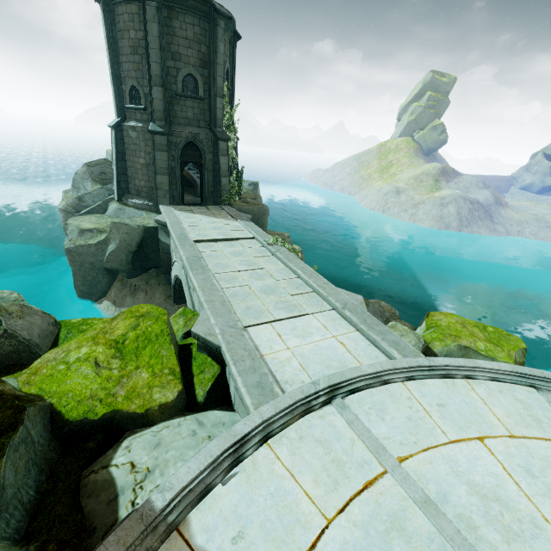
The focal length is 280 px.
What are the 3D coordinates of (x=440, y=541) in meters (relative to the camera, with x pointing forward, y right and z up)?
(3.36, 2.01, -3.25)

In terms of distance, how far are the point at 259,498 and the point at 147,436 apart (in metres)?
2.36

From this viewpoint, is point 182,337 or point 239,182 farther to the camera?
point 239,182

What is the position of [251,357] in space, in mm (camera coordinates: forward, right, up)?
(5621, -483, -1678)

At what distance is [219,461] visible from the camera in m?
3.80

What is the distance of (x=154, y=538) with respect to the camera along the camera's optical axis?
307 centimetres

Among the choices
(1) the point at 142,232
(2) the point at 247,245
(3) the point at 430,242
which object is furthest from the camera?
(3) the point at 430,242

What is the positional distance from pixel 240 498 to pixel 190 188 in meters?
21.6

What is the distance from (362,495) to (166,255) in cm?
1331

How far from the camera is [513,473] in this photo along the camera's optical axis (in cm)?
418

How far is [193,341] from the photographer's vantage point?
7.35 m

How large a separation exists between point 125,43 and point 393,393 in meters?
19.0

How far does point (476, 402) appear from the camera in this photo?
5355mm

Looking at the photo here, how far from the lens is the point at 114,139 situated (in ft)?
51.4

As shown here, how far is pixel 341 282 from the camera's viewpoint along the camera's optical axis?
37188 millimetres

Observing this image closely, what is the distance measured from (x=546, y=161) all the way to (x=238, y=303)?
7870 cm

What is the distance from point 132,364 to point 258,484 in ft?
11.9

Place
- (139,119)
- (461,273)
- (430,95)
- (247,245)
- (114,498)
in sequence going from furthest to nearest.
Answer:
1. (430,95)
2. (461,273)
3. (139,119)
4. (247,245)
5. (114,498)

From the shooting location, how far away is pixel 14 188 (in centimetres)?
6906

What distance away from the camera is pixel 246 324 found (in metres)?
6.91

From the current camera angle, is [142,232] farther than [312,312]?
Yes

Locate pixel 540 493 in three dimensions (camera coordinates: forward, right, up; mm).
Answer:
(3971, 3816, -3146)
